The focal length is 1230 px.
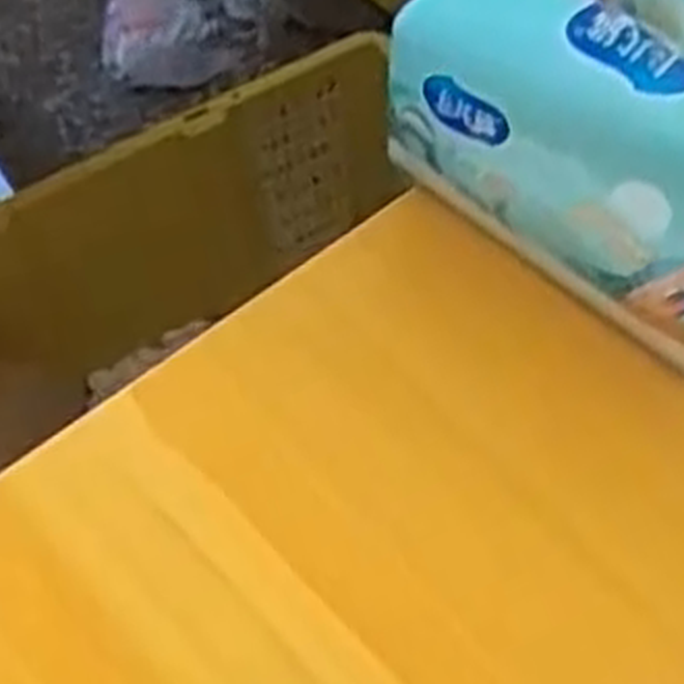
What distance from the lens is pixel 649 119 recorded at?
0.36 m

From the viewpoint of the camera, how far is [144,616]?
38.1 cm

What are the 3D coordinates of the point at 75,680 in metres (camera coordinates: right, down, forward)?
(-0.082, 0.104, 0.378)

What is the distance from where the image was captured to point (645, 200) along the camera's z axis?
374mm

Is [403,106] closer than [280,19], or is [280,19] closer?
[403,106]

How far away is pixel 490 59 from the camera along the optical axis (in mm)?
384

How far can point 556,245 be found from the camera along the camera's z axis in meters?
0.40

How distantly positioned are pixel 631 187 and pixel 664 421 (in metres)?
0.08

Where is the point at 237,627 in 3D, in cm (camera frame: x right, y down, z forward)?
(-3.2, 8.8, 38.1)

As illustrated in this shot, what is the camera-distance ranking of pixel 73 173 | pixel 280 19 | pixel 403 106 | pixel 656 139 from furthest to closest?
pixel 280 19
pixel 73 173
pixel 403 106
pixel 656 139

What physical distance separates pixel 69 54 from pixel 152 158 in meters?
0.39

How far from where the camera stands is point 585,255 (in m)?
0.40

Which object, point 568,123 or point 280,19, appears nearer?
point 568,123

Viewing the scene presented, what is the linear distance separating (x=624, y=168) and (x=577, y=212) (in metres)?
0.02

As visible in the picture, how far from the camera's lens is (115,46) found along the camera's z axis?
1153 millimetres

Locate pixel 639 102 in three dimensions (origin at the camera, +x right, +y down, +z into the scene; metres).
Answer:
(0.089, -0.071, 0.363)

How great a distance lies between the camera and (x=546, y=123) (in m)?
0.38

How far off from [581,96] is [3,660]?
247 millimetres

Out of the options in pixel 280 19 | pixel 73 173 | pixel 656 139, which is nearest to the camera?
pixel 656 139

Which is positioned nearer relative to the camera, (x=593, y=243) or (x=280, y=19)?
(x=593, y=243)

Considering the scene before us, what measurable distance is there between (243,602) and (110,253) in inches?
20.57

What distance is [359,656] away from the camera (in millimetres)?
375

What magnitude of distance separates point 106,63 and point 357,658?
88.7 centimetres
